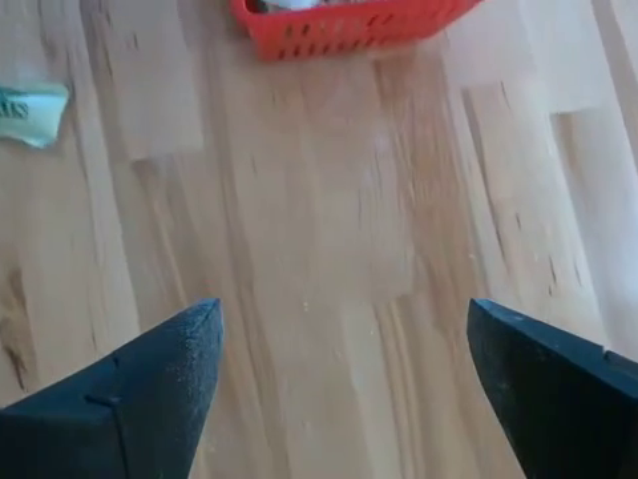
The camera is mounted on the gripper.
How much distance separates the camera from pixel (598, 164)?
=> It's 23.2 cm away.
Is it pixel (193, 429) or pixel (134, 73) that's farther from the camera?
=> That would be pixel (134, 73).
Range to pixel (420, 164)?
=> Around 21.6 cm.
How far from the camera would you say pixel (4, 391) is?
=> About 17.5 cm.
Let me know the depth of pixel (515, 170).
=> Estimated at 22.4 cm.
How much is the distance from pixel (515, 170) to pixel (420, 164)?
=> Roughly 5.1 cm in a straight line.
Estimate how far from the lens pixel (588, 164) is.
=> Maybe 23.1 cm.
